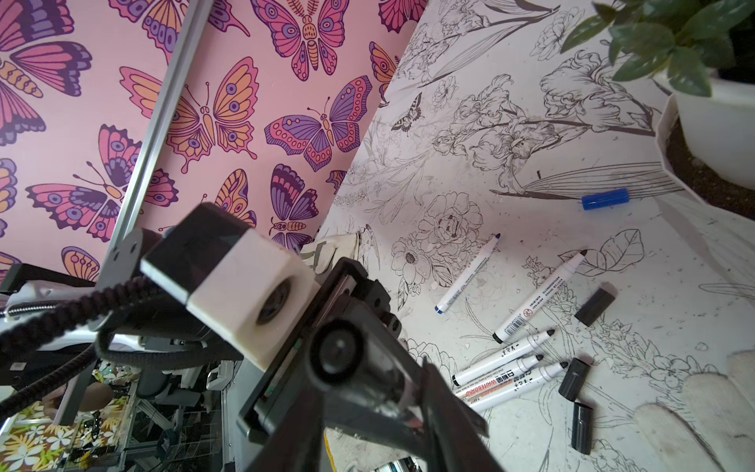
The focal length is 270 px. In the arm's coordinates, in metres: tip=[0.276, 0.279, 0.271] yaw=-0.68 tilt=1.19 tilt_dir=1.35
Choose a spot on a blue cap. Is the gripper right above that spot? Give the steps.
Blue cap: pixel (614, 197)
Spot straight below the gripper: (569, 383)
Offset right in the picture ≈ 0.086 m
Offset up in the picture ≈ 0.144 m
Picture right, in the arm's axes = (cos(yaw), sin(yaw)) = (cos(-0.68), sin(-0.68)) = (0.778, -0.629)
Picture up, in the arm's axes = (-sin(yaw), cos(yaw)) = (0.629, 0.778)
Move = offset right × picture right + offset up × picture up = 0.086 × (0.778, -0.629) + 0.144 × (0.629, 0.778) = (0.157, 0.058) m
Target = tip + move = (0.276, 0.279) + (0.157, 0.058) = (0.433, 0.337) m
Length of the move = √(0.157² + 0.058²) = 0.167 m
Lined up (within 0.02 m)? 0.167 ≥ 0.02, so no
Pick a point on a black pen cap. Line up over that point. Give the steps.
Black pen cap: pixel (583, 412)
Spot straight below the gripper: (569, 383)
Offset right in the picture ≈ 0.004 m
Offset up in the picture ≈ -0.020 m
Picture right, in the arm's axes = (cos(yaw), sin(yaw)) = (cos(-0.68), sin(-0.68)) = (0.778, -0.629)
Picture up, in the arm's axes = (-sin(yaw), cos(yaw)) = (0.629, 0.778)
Move = offset right × picture right + offset up × picture up = 0.004 × (0.778, -0.629) + (-0.020) × (0.629, 0.778) = (-0.009, -0.018) m
Target = tip + move = (0.276, 0.279) + (-0.009, -0.018) = (0.267, 0.261) m
Length of the move = √((-0.009)² + (-0.018)²) = 0.02012 m
Already lined up (within 0.02 m)? 0.02012 ≥ 0.02, so no
